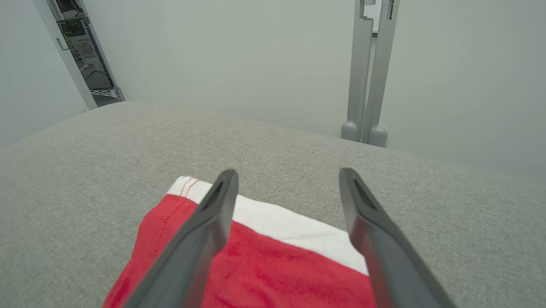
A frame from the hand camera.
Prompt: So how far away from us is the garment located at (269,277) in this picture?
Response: around 141 mm

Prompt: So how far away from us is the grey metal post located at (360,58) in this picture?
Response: around 549 mm

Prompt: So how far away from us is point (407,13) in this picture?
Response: around 463 mm

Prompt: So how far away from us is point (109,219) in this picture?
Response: around 241 mm

